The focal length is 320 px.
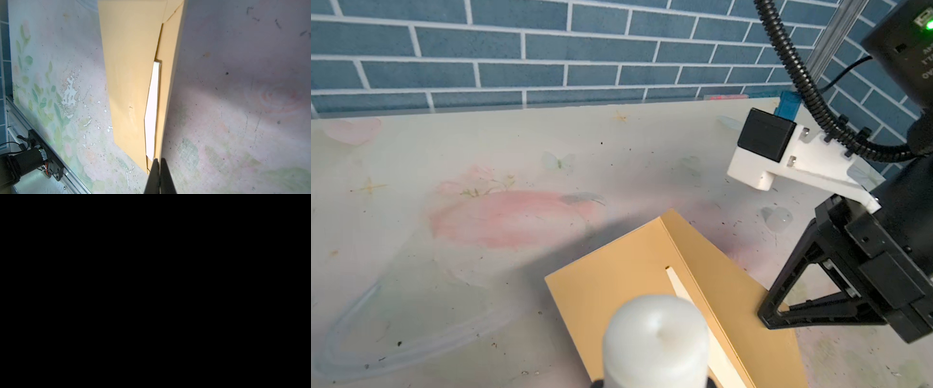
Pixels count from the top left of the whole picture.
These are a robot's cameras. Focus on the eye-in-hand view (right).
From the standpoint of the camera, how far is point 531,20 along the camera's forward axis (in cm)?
45.5

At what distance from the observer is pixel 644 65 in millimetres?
572

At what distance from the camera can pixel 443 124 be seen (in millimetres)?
440

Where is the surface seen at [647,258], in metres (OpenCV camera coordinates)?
(0.023, 0.053, 0.279)

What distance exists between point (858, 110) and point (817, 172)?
63.0cm

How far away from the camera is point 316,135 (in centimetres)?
39.3

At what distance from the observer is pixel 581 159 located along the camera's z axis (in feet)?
1.47

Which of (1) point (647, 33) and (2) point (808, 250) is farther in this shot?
(1) point (647, 33)

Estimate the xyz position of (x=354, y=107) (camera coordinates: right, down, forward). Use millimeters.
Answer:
(-342, -105, 453)

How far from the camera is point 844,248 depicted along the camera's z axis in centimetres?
18.4

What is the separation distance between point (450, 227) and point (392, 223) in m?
0.05

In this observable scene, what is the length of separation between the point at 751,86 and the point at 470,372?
27.91 inches

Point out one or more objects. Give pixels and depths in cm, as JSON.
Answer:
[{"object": "white cylinder", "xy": [652, 365], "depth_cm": 6.0}]

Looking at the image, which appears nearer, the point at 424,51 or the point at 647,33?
the point at 424,51

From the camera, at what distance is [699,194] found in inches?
17.53

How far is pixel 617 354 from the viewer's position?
0.06 meters

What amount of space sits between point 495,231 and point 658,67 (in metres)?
0.40

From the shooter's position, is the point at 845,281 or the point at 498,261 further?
the point at 498,261
